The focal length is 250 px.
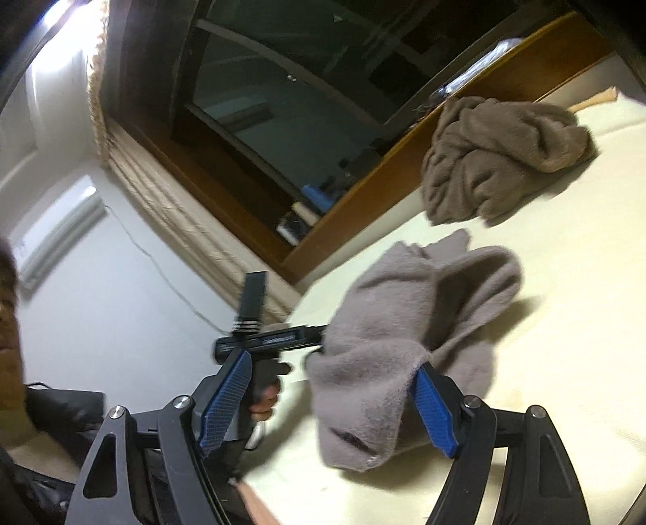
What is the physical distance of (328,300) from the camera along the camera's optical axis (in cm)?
64.5

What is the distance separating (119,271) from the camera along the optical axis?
3.335 feet

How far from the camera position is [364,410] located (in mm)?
114

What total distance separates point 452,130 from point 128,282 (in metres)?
1.489

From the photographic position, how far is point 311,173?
0.846 meters

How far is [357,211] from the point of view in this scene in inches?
25.43

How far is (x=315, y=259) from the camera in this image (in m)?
0.910

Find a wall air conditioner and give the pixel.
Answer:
(57,230)

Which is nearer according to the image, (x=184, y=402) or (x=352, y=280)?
(x=184, y=402)

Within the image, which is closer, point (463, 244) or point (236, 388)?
point (236, 388)

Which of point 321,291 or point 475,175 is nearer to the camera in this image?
point 475,175

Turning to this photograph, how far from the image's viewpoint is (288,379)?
0.460 meters

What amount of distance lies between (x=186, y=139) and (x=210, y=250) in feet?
2.137

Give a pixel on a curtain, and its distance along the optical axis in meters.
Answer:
[162, 202], 0.971 meters

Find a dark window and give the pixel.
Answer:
(283, 93)

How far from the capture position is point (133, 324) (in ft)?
3.292

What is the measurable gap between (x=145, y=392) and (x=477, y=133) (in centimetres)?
153.3

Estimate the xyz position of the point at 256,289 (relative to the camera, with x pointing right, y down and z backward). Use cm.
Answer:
(-8.3, 0.8, -28.8)

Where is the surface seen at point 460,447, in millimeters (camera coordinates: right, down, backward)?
(40, 49, -54)

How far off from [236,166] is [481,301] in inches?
48.71
